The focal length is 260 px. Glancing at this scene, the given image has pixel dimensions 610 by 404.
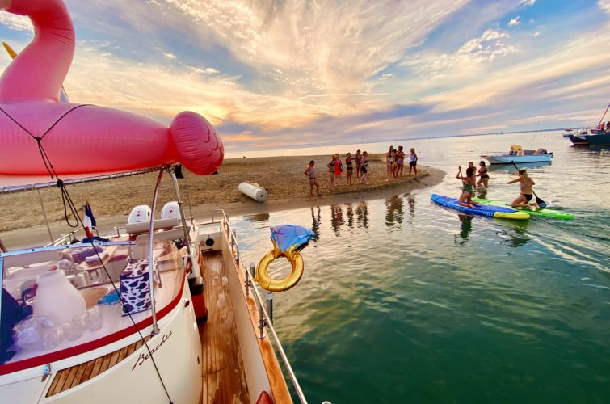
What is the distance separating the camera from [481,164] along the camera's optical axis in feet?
65.3

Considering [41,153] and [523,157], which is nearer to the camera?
[41,153]

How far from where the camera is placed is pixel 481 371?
16.3 feet

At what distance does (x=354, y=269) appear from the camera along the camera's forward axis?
8.95 m

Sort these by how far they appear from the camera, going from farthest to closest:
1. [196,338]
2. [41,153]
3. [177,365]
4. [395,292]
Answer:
[395,292] > [196,338] > [177,365] > [41,153]

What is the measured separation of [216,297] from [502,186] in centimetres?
2505

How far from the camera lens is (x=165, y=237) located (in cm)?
708

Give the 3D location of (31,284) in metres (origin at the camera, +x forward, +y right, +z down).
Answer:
(2.71, -2.85, 0.85)

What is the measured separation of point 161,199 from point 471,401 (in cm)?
2107

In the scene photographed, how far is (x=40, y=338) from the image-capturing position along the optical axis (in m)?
2.43

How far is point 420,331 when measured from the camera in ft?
19.7

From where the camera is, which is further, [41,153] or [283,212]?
[283,212]

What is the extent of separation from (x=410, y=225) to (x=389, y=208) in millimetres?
3578

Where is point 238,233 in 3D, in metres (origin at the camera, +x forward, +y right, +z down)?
(13.19, -3.35, 1.61)

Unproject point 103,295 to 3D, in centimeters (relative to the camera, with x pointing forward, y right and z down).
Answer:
(312, -241, 111)

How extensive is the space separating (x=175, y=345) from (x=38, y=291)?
1.50 metres

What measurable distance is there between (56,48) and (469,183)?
17206mm

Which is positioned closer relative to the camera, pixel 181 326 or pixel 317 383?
pixel 181 326

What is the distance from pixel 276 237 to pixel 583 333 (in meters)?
7.04

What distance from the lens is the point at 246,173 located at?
33938 millimetres

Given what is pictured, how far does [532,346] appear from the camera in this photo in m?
5.47

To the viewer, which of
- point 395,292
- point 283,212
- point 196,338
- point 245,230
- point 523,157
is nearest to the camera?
point 196,338

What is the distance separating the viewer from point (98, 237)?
546 cm
